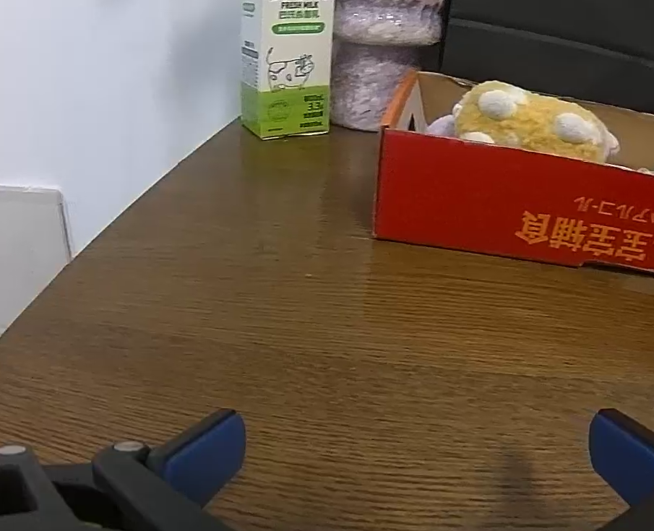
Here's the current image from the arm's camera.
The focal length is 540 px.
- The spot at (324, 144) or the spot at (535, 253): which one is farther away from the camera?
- the spot at (324, 144)
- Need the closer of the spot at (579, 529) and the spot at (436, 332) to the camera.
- the spot at (579, 529)
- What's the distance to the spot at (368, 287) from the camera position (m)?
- about 0.286 metres
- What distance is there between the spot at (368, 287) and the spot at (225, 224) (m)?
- about 0.115 metres
